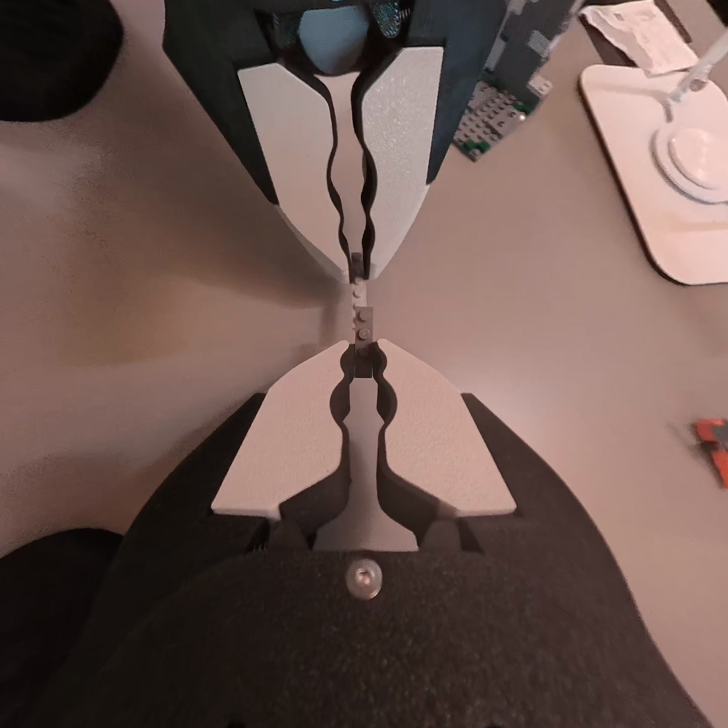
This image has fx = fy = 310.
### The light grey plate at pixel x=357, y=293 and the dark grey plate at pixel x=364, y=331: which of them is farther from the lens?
the light grey plate

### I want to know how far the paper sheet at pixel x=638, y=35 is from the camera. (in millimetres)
301 mm

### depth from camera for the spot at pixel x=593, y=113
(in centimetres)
26.9 cm

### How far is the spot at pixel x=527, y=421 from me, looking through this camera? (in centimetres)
19.2 cm

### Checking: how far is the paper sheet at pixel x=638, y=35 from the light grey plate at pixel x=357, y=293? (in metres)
0.423 m

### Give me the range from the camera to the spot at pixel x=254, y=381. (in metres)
0.174 m

